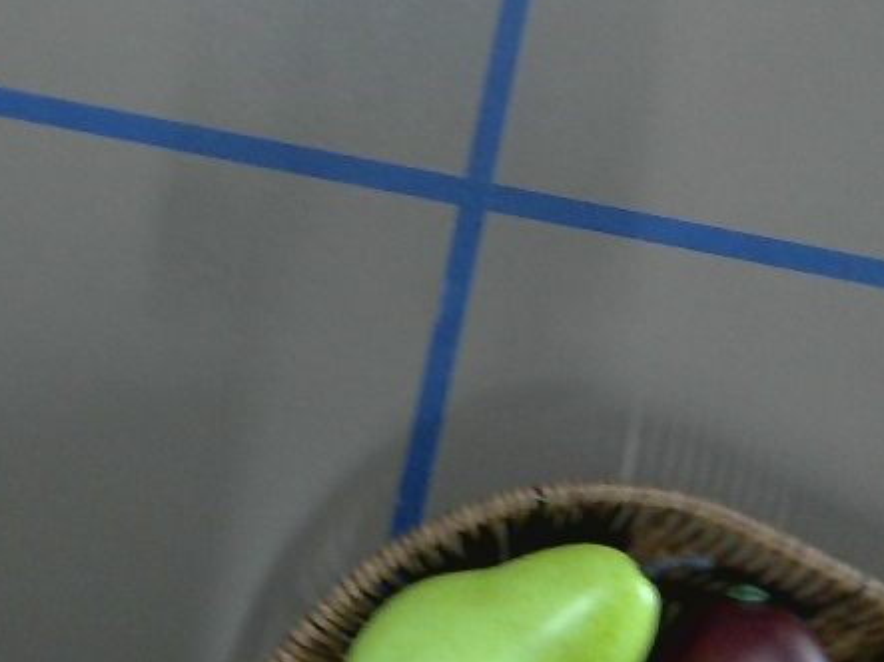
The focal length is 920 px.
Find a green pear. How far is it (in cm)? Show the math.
Pixel: (555, 619)
Endpoints: (370, 619), (657, 619)
Span in the image = 657 - 370 = 287 px
Real span ≈ 8.0 cm
Distance = focal length × real span / span in the image = 920 × 8.0 / 287 = 25.6 cm
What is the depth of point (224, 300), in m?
0.30
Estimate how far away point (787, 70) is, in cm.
34.2
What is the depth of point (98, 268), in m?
0.30
